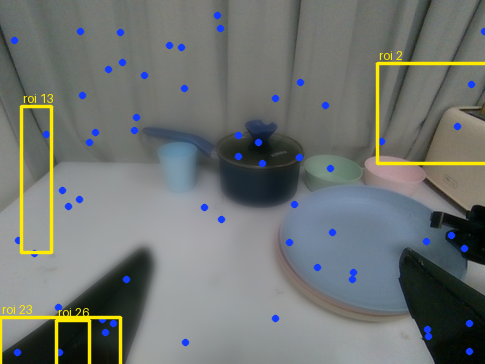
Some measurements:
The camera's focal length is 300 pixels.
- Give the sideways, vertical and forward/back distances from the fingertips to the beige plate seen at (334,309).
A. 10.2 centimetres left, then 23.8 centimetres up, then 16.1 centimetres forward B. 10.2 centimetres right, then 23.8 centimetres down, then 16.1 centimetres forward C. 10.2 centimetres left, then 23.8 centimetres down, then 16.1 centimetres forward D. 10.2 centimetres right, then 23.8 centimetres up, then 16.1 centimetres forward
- B
